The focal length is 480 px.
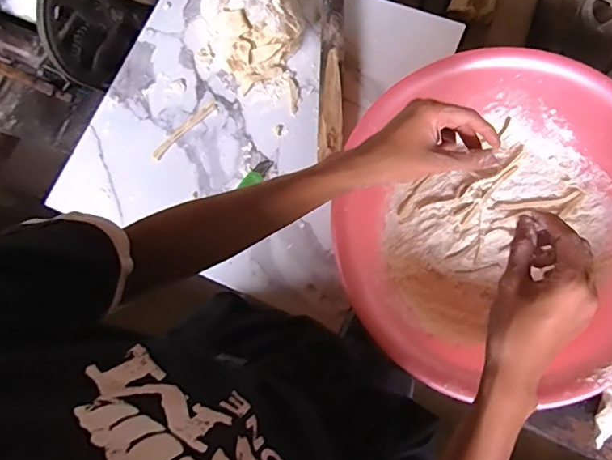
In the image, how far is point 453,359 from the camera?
22.12 inches

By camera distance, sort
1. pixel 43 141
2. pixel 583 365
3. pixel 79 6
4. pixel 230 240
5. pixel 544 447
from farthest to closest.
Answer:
pixel 544 447 → pixel 43 141 → pixel 79 6 → pixel 583 365 → pixel 230 240

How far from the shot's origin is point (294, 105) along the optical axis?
71.9 centimetres

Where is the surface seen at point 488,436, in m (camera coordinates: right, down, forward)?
(0.144, 0.160, 0.370)

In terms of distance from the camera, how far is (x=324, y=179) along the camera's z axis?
0.426 m

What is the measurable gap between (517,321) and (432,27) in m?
0.501

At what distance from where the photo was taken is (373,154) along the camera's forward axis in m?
0.420

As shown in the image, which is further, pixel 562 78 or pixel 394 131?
pixel 562 78

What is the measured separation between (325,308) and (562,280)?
1.221 ft

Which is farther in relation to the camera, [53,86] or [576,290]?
[53,86]

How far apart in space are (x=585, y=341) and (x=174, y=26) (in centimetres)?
75.1

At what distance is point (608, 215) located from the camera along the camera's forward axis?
1.915 ft

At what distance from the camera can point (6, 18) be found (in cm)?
85.8

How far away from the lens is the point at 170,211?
0.455 meters

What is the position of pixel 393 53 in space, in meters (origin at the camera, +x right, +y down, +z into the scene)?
(0.134, -0.271, 0.700)

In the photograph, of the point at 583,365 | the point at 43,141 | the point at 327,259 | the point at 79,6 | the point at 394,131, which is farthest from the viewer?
the point at 43,141

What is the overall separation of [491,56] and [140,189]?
535 millimetres

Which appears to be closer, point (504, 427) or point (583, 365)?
point (504, 427)

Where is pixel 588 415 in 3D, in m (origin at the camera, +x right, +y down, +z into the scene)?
(0.358, 0.234, 0.578)

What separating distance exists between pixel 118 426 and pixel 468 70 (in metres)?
0.515

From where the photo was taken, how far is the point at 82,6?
786mm

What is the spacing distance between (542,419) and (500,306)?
31.4 cm

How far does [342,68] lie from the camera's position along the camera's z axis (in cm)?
69.4
